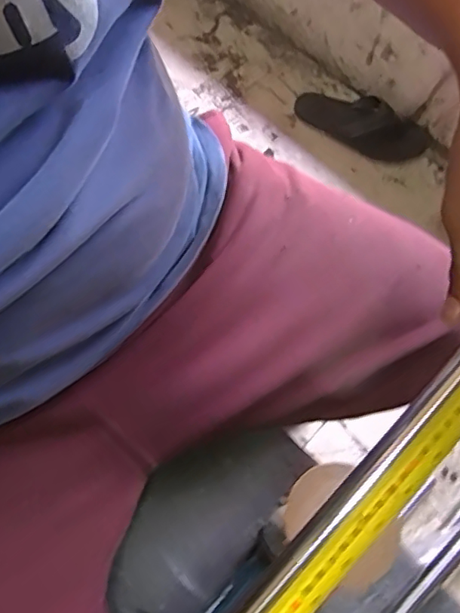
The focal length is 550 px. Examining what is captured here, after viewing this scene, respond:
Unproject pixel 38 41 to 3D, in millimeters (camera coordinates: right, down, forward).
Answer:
(-86, -119, 234)

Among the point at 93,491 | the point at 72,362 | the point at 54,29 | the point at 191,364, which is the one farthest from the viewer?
the point at 191,364

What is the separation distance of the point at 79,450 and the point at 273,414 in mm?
206

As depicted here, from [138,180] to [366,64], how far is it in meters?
1.053

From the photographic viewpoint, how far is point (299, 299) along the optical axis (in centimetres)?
49.4

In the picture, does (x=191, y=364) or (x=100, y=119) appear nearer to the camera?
(x=100, y=119)

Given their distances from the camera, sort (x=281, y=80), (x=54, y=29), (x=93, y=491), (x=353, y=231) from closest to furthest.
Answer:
(x=54, y=29) < (x=93, y=491) < (x=353, y=231) < (x=281, y=80)

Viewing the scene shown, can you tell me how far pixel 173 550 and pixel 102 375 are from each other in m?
0.229

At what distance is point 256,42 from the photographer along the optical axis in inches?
50.58

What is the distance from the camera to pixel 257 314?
48.1cm

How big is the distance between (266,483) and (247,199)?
28.5cm

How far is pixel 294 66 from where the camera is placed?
1279 millimetres

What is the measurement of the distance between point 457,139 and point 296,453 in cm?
36.7

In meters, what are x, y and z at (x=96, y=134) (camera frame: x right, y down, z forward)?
(-0.069, -0.089, 0.276)

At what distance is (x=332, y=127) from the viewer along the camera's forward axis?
1197 mm

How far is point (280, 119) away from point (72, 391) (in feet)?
3.205

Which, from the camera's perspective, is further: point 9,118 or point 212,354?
point 212,354

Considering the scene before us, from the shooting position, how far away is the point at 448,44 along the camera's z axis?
0.993 feet

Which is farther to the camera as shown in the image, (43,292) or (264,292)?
(264,292)

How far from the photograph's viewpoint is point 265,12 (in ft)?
4.194

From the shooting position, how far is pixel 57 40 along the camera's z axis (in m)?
0.240

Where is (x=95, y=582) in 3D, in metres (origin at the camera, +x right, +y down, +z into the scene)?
(-0.104, 0.210, 0.426)

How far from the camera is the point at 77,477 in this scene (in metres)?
0.407
